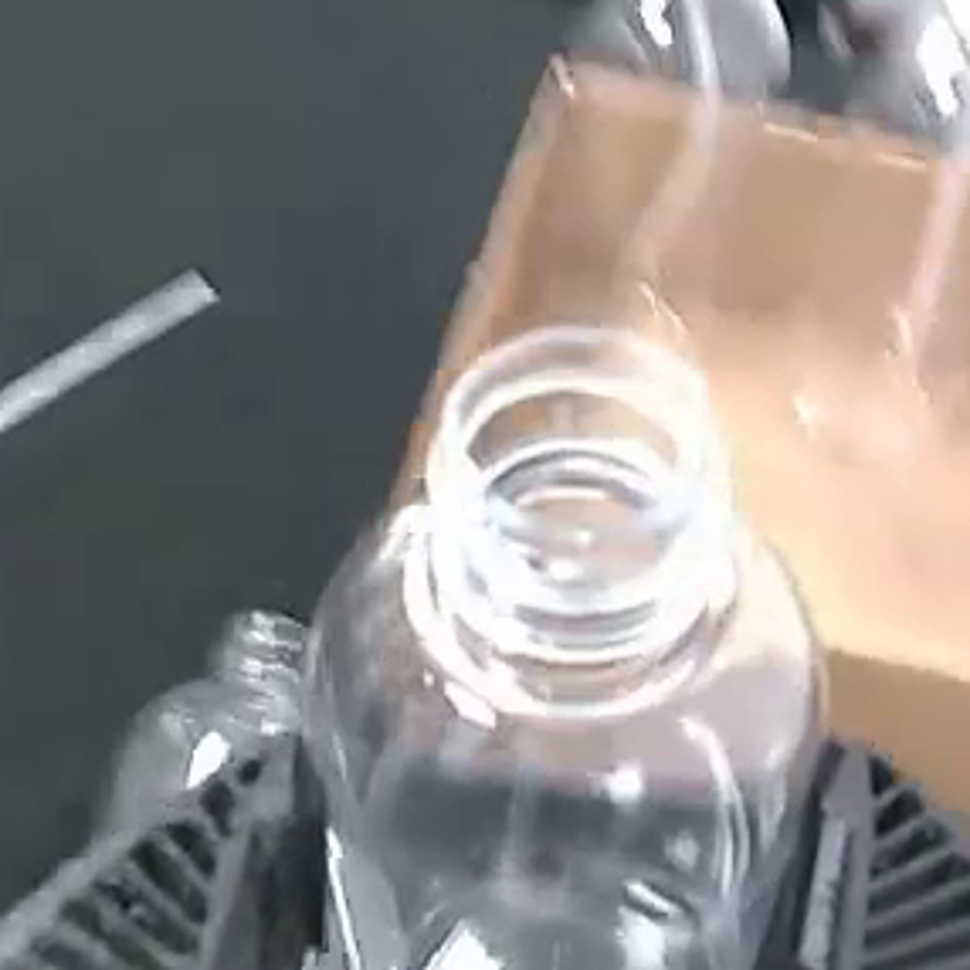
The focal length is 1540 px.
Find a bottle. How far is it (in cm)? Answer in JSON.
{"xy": [564, 659], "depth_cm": 10.9}
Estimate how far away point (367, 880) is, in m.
0.128
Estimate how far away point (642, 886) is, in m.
0.121
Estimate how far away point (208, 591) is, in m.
0.296
